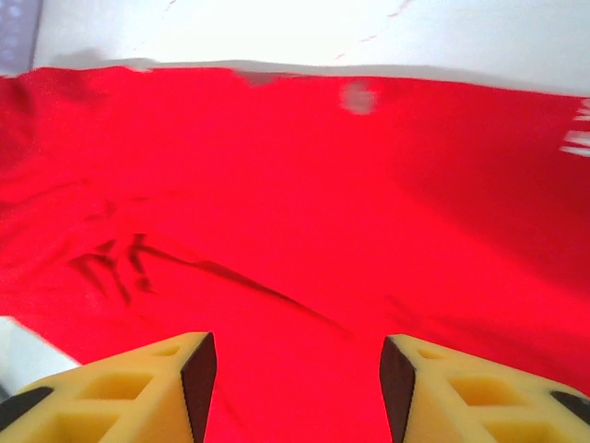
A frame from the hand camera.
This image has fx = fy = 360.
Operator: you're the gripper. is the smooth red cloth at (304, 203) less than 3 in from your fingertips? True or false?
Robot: False.
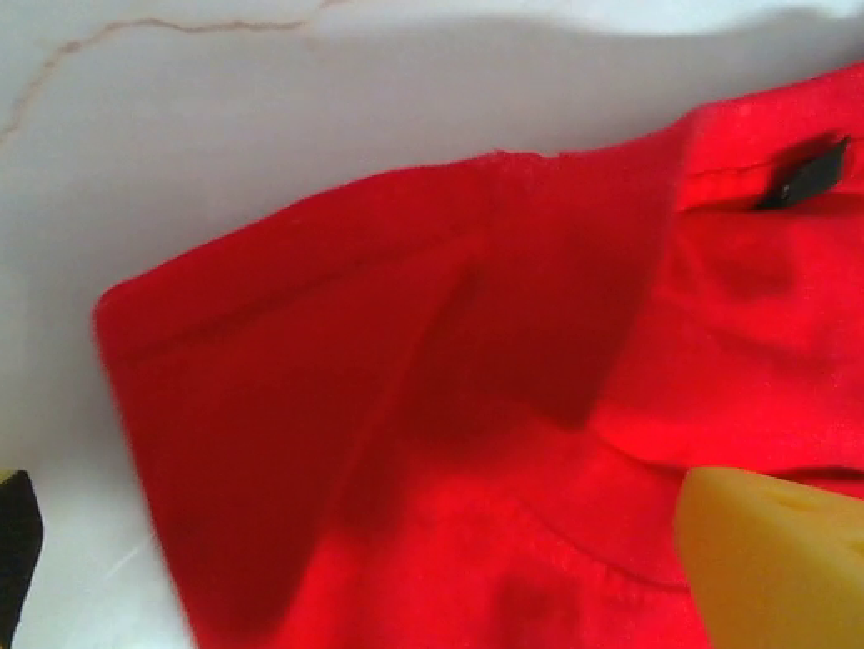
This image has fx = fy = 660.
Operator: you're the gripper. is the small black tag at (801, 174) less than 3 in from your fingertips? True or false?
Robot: False.
